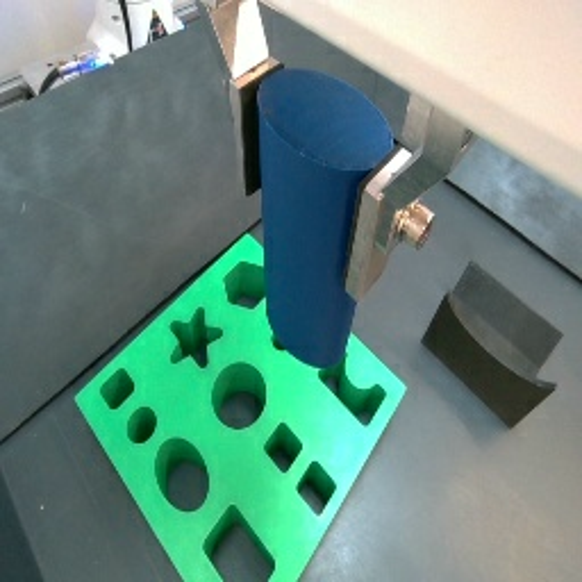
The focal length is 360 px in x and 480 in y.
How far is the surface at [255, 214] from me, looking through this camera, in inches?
20.9 in
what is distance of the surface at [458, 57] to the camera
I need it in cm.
6.5 cm
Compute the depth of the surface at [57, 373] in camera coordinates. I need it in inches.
14.9 in
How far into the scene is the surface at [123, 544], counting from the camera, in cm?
32.4 cm
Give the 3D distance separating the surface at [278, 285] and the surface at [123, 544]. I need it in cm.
27.4 cm
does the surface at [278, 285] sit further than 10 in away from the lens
no
